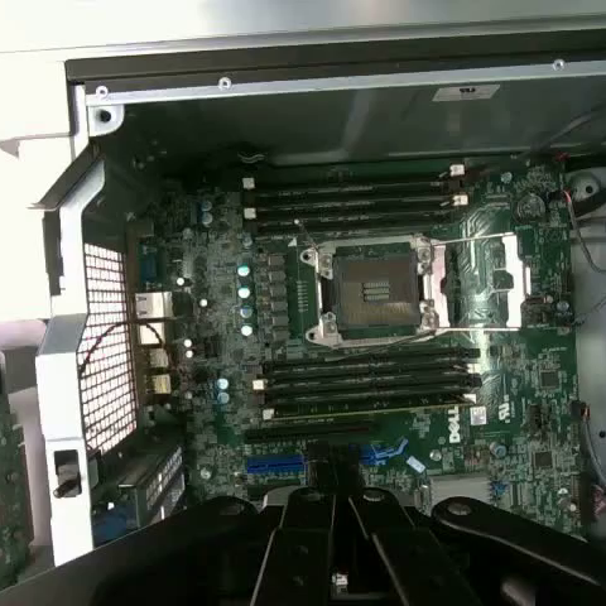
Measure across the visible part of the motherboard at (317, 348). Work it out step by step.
Physical size ≈ 30.6 cm
Opposite edges: (140, 351), (574, 346)
Size in the image = √((574 − 140)² + (351 − 346)²) = 434 px
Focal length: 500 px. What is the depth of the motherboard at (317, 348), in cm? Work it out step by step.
Depth = focal length × physical size / size in the image = 500 × 30.6 / 434 = 35.3 cm
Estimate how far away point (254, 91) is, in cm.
20.4
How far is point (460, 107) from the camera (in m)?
0.26
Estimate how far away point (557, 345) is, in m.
0.36
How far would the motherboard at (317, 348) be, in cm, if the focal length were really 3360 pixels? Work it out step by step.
Depth = focal length × physical size / size in the image = 3360 × 30.6 / 434 = 236.9 cm
